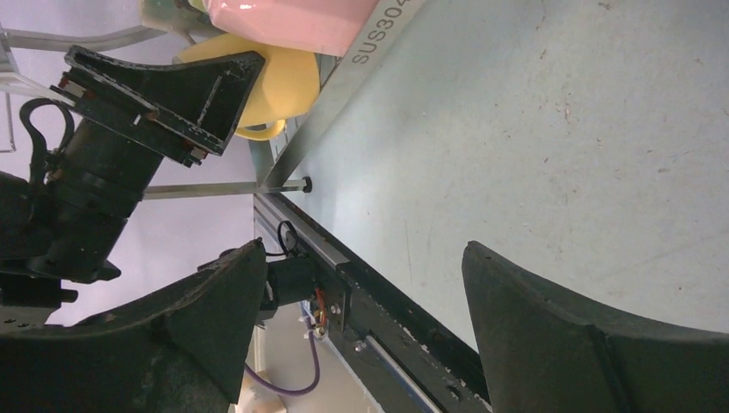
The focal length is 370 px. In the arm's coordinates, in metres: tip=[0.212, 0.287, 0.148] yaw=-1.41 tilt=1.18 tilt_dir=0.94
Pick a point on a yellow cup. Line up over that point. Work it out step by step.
Yellow cup: at (284, 94)
Where the gripper would land: (564, 214)
Error right in the picture ≈ -0.186 m
Error up in the picture ≈ 0.081 m
Picture right, in the arm's axes = (cos(yaw), sin(yaw)) = (cos(-1.41), sin(-1.41)) = (0.160, -0.987)
Picture up, in the arm's axes = (-sin(yaw), cos(yaw)) = (0.987, 0.160)
Move = error right × picture right + error up × picture up = -0.186 × (0.160, -0.987) + 0.081 × (0.987, 0.160) = (0.050, 0.197) m
Goal = tip + move = (0.212, 0.287) + (0.050, 0.197) = (0.262, 0.484) m
Distance to move = √(0.050² + 0.197²) = 0.203 m
Lined up to begin with (within 0.02 m)? 0.203 ≥ 0.02, so no
